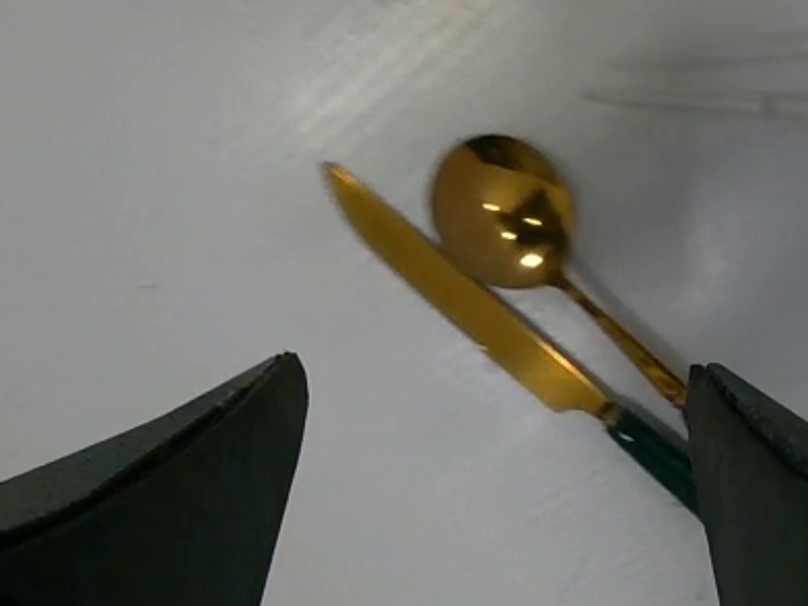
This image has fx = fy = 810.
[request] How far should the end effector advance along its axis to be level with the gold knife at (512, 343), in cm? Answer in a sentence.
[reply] In the gripper's forward direction, the gap from the tips to the gold knife at (512, 343) measures 6.4cm.
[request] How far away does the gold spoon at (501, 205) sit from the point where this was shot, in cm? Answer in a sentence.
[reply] Seen from the camera, the gold spoon at (501, 205) lies at a depth of 23.7cm.
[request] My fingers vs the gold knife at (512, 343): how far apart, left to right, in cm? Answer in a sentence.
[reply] Relative to the jaws, the side-to-side position of the gold knife at (512, 343) is 0.1cm to the right.
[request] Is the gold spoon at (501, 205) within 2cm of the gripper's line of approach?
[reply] No.
